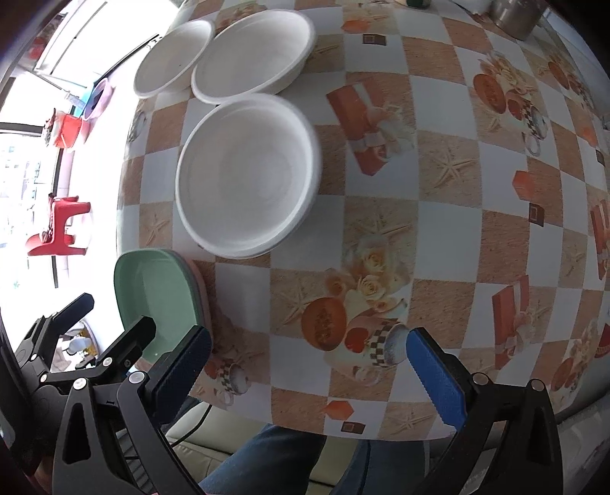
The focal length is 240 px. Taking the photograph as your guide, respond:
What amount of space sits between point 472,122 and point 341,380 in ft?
1.023

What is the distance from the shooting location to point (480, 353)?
0.190 metres

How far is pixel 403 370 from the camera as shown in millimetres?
215

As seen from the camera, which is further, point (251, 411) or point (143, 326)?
point (251, 411)

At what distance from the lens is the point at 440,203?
19.3 centimetres

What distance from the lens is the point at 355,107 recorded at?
20.0 cm

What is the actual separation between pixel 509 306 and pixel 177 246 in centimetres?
38.5

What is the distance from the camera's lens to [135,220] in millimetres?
283

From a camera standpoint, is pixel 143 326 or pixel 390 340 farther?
pixel 390 340

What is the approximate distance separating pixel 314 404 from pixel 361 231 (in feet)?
0.659

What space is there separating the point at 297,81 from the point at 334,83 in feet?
0.136

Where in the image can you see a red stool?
(61, 229)

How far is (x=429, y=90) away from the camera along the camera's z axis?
7.01 inches

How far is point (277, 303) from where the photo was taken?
240 mm

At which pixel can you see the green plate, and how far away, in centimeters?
(153,289), 27.0 centimeters

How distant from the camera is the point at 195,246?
255 mm

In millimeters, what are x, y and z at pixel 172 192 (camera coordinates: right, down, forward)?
(-174, -90, 261)

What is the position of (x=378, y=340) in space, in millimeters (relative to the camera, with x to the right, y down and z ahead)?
(70, 77, 218)
